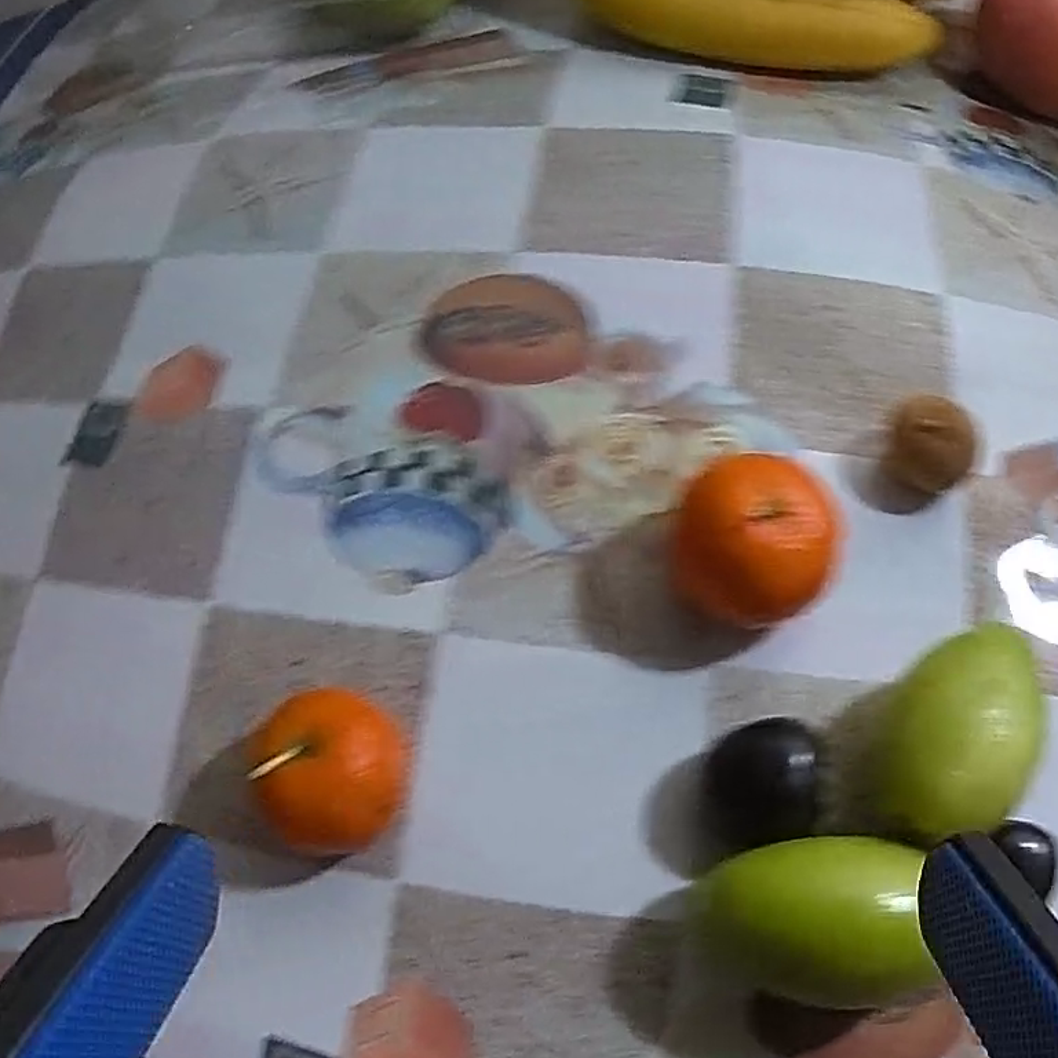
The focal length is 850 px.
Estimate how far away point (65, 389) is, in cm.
24.9
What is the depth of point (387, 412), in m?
0.232
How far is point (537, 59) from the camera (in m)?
0.288
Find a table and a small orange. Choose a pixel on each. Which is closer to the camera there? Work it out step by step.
Table: pixel (641, 193), depth ≈ 25.3 cm
Small orange: pixel (329, 773), depth ≈ 16.9 cm
Depths: 16.9 < 25.3
Closer: small orange
